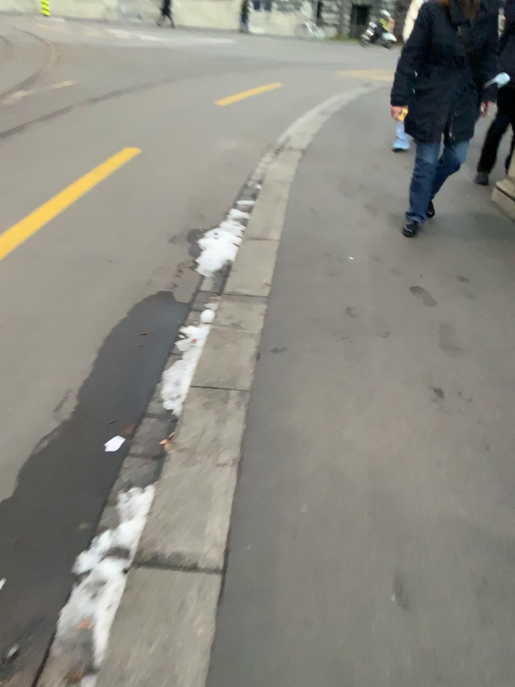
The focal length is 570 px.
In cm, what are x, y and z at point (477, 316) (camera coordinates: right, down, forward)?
(107, -9, 274)

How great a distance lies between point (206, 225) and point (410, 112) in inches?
58.8

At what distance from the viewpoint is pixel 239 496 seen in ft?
5.59

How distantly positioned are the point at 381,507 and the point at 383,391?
1.96ft

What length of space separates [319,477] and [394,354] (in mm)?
841

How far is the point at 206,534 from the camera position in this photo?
158 centimetres

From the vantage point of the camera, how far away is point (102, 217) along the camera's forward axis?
3.96 metres

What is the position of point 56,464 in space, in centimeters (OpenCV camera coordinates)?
(-68, 43, 192)

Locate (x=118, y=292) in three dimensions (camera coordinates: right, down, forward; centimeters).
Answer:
(-74, -23, 303)

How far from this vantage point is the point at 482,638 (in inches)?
53.2

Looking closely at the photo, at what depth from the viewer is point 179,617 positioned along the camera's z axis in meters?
1.37

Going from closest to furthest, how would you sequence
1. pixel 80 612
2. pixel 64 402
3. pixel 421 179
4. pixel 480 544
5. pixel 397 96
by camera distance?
pixel 80 612, pixel 480 544, pixel 64 402, pixel 397 96, pixel 421 179

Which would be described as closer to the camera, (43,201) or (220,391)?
(220,391)

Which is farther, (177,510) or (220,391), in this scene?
(220,391)

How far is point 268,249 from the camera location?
3385mm

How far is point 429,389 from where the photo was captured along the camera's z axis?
222cm

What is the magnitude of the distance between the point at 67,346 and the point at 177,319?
0.55 metres

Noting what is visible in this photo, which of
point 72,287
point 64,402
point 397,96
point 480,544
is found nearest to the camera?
point 480,544

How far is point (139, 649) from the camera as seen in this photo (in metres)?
1.29

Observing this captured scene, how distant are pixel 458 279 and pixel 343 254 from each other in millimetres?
660

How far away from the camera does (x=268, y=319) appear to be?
2.65 meters

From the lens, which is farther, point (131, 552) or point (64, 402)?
point (64, 402)

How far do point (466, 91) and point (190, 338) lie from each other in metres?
2.24
